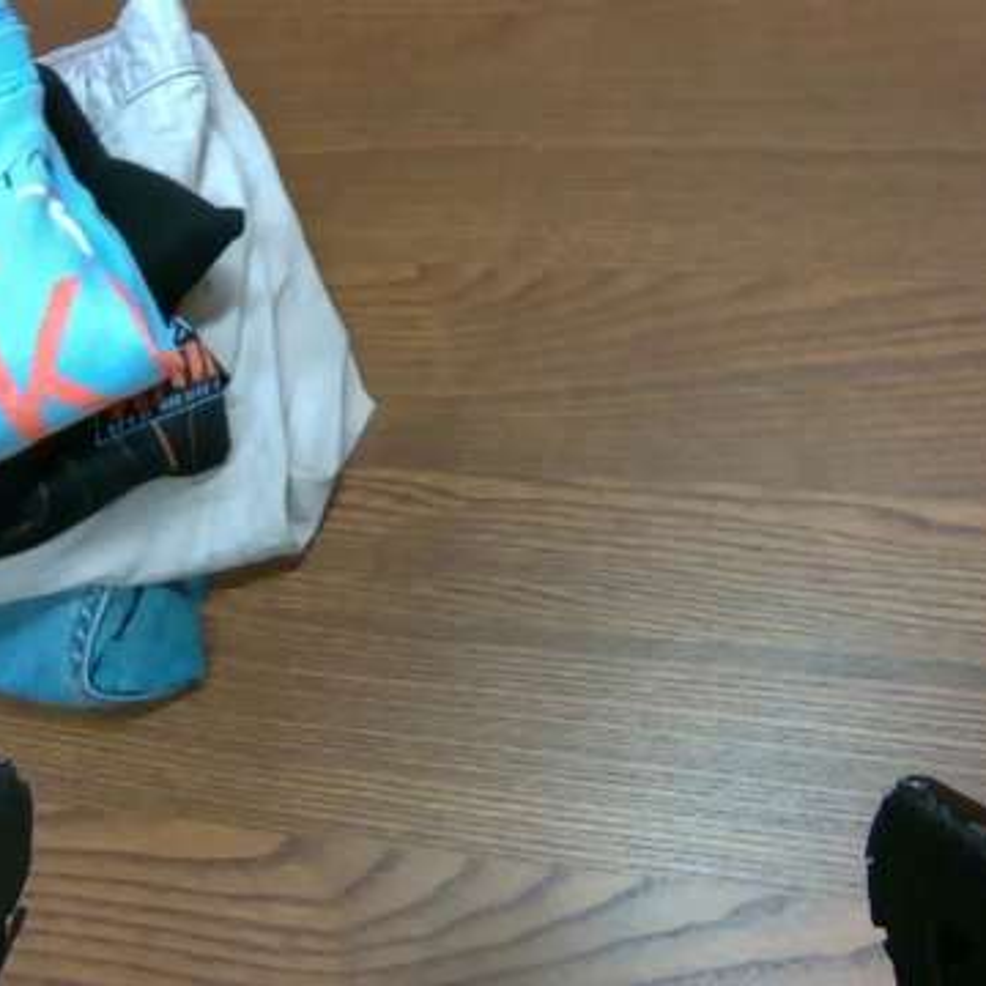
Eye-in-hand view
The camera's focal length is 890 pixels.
the cream garment at (231, 519) left/right of gripper: left
tool tip to the black garment at (154, 436) along axis: 23 cm
axial distance tip to the cream garment at (231, 519): 25 cm
lateral correction for the black garment at (154, 436): left
